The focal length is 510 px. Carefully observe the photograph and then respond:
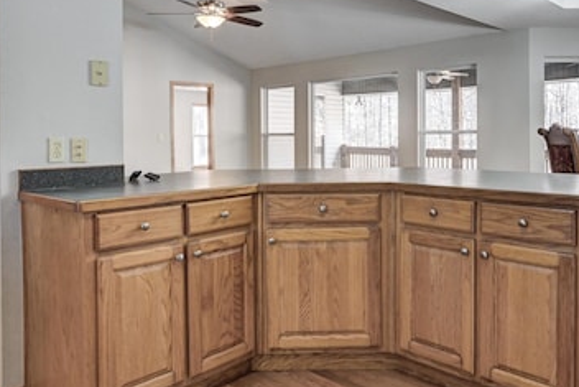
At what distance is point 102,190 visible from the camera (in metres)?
2.15

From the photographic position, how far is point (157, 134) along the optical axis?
25.1 feet

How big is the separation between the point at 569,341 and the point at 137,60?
6.76m

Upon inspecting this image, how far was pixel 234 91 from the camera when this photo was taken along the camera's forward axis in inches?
334

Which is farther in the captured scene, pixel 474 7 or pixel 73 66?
pixel 474 7

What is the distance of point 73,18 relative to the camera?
2251 millimetres

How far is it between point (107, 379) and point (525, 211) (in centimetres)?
166

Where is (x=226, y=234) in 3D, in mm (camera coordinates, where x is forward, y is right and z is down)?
(2272, -275, 172)

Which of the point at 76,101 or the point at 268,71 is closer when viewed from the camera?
the point at 76,101

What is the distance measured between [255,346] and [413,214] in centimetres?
96

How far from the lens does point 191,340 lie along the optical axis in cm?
218

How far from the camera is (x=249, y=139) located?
872cm

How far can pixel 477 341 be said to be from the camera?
215 cm

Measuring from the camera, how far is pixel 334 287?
8.01 feet

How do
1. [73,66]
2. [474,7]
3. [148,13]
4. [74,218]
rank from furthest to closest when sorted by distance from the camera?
[148,13] → [474,7] → [73,66] → [74,218]

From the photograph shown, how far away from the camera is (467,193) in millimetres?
2110

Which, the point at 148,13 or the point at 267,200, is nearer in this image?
the point at 267,200

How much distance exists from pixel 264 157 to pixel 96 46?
6.18 metres

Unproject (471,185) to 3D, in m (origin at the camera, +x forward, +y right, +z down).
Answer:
(2.15, 0.77, -0.04)

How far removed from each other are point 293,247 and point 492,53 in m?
4.55

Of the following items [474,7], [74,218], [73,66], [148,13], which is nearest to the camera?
[74,218]

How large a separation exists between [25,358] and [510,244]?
6.77ft

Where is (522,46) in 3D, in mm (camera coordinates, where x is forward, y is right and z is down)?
(5558, 2618, -1650)
